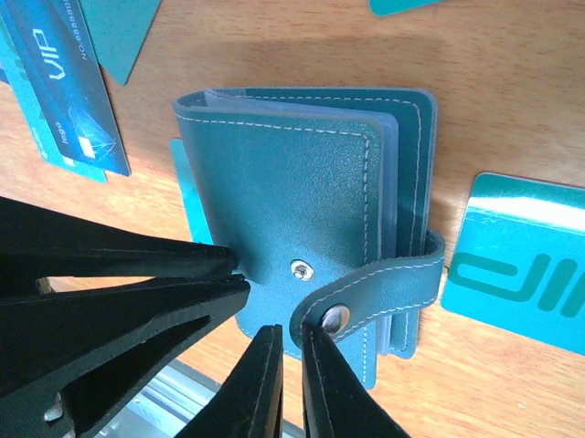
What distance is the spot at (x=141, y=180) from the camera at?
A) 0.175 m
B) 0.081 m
A) 0.175 m
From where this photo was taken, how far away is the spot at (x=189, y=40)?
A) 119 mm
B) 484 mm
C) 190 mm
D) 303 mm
A) 119 mm
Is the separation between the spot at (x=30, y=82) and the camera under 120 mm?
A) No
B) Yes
A) No
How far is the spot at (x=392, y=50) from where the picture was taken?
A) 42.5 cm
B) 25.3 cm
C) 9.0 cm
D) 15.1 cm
C) 9.0 cm
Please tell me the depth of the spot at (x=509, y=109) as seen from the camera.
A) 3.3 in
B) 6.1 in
A) 3.3 in
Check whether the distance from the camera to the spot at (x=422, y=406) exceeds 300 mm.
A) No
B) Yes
A) No
